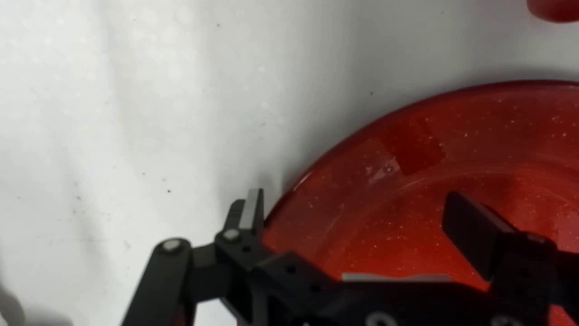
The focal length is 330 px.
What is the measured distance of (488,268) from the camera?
0.129 meters

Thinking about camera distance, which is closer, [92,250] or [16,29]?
[16,29]

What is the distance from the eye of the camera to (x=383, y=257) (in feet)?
0.571

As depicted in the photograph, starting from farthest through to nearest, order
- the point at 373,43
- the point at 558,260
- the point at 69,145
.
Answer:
the point at 69,145, the point at 373,43, the point at 558,260

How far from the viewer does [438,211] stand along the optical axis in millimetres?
164

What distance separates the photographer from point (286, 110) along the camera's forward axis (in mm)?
161

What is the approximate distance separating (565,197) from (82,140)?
241mm

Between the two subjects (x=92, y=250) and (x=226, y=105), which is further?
(x=92, y=250)

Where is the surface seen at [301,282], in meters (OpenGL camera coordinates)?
(0.003, -0.032, -0.088)

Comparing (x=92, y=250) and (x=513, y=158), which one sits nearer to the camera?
(x=513, y=158)

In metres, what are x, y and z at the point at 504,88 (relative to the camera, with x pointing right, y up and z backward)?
(0.094, 0.033, -0.146)

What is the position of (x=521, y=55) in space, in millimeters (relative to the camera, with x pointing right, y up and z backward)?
(104, 48, -149)

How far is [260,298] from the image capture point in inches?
3.85

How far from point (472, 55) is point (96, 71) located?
17.6cm

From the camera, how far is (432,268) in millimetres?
175

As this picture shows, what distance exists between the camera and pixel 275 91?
0.159m

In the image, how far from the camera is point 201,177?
0.174 metres

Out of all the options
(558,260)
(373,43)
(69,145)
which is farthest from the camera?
(69,145)

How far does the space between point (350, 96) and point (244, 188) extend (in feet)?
0.234

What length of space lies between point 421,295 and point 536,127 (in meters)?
0.106

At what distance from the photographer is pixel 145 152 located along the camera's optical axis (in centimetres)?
17.3

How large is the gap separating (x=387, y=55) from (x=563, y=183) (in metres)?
0.102

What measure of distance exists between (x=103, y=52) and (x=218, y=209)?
9.5 cm
